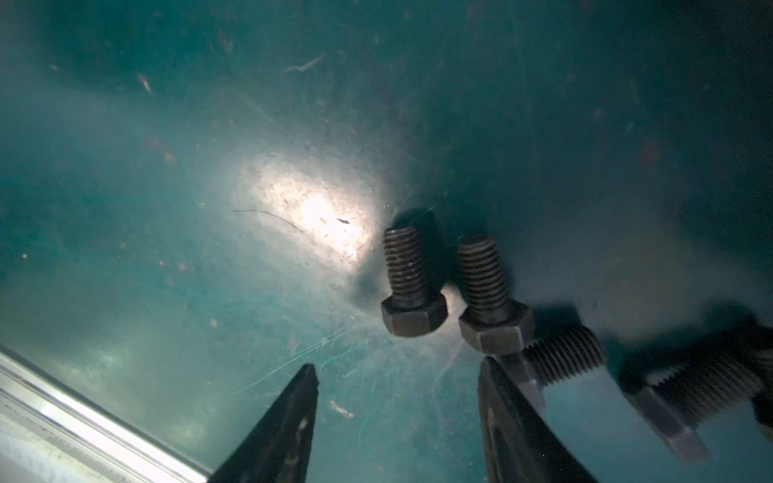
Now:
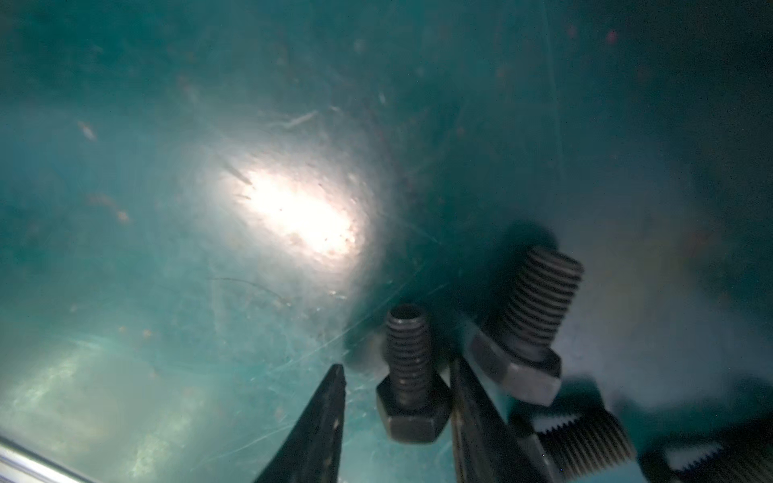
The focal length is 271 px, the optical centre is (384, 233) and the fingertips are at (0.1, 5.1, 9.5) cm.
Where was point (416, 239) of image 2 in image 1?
[407, 165]
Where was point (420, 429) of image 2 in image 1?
[416, 321]
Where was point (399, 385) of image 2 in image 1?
[396, 290]
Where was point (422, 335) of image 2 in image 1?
[413, 242]
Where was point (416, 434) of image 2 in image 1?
[413, 326]
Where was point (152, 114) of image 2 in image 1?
[196, 65]
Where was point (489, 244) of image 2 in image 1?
[470, 164]
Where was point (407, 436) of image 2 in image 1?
[405, 328]
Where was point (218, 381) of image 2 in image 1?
[240, 312]
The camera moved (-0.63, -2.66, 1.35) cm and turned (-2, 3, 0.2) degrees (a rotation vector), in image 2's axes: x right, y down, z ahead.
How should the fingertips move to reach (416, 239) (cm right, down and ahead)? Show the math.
Match in image 1: (407, 165)
Lens distortion: small
Corrected for the turn = (407, 165) rotated by (2, -3, -0.2) degrees = (393, 155)
Parallax in y = 155 - 239 = -84 px
Pixels from centre = 155 - 233 = -78 px
Depth = (focal length * move down - pixels from centre * move ahead) / parallax = (271 * (-2.66) - (-78) * 1.35) / (-84) = (-720.86 - (-105.3)) / (-84) = -615.56 / (-84) = 7.3 cm
Right of the camera = (x - centre x) * depth / focal length = (416 - 384) * 7.3 / 271 = 0.9 cm
Down from the camera = (y - centre y) * depth / focal length = (239 - 233) * 7.3 / 271 = 0.2 cm
Offset = (right, down, depth) - fingertips = (0.9, 0.2, 7.3) - (0.1, 5.1, 9.5) = (0.8, -4.9, -2.2) cm
Between the fingers? no
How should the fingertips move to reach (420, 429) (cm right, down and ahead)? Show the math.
Match in image 1: (416, 321)
Lens distortion: small
Corrected for the turn = (416, 321) rotated by (2, -3, -0.2) degrees = (402, 310)
Parallax in y = 310 - 429 = -119 px
Pixels from centre = 310 - 233 = 77 px
Depth = (focal length * move down - pixels from centre * move ahead) / parallax = (271 * (-2.66) - 77 * 1.35) / (-119) = (-720.86 - 103.95) / (-119) = -824.81 / (-119) = 6.9 cm
Right of the camera: about 0.9 cm
Down from the camera: about 4.7 cm
Offset = (right, down, depth) - fingertips = (0.9, 4.7, 6.9) - (0.1, 5.1, 9.5) = (0.8, -0.4, -2.6) cm
Between the fingers? maybe
